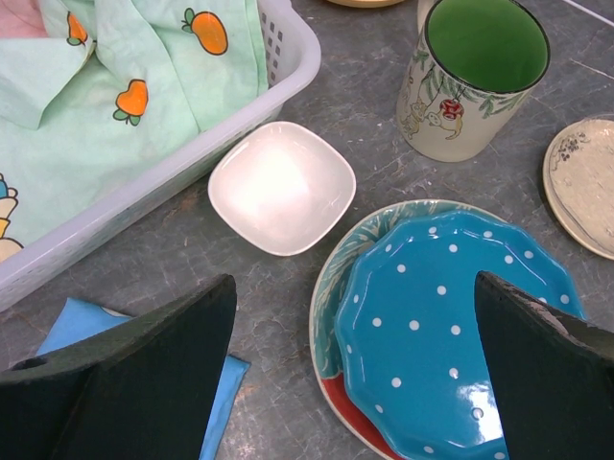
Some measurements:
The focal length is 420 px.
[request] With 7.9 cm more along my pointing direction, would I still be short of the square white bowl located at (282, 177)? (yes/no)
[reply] Yes
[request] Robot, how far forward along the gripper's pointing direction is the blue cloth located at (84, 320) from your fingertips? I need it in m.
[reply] 0.064
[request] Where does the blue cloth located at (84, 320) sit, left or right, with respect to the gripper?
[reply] left
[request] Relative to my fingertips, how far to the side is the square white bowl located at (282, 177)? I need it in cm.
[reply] 6.1 to the left
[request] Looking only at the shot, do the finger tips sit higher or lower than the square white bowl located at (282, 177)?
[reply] Lower
